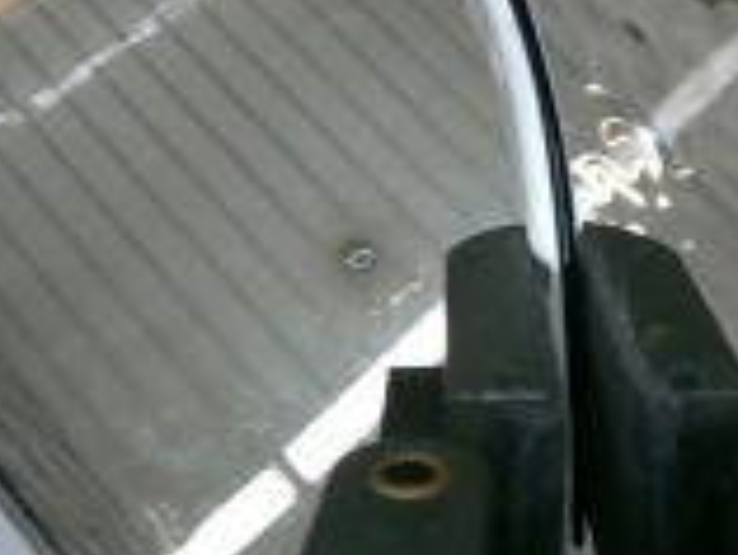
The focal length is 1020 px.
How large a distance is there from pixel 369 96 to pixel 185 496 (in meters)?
0.103

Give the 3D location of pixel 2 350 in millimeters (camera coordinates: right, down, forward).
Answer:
(-80, 16, 235)

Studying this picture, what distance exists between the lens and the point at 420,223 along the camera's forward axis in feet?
0.790

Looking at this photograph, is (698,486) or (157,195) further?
(157,195)

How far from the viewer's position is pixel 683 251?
0.235 m

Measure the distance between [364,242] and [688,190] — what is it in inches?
3.11

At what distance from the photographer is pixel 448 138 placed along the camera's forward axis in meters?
0.248

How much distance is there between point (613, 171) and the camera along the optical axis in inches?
9.55

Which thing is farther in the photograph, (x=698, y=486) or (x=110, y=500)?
(x=110, y=500)

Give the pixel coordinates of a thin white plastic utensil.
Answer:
[500, 30]

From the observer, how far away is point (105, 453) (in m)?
0.226

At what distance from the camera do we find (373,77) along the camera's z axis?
254 mm

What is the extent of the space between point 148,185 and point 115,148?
0.013 meters

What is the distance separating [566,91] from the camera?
0.250m

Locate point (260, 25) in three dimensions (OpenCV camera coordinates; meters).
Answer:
(-0.027, -0.064, 0.261)

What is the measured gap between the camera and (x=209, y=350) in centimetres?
23.3

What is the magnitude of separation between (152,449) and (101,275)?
0.042 metres

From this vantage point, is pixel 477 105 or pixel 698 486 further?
pixel 477 105
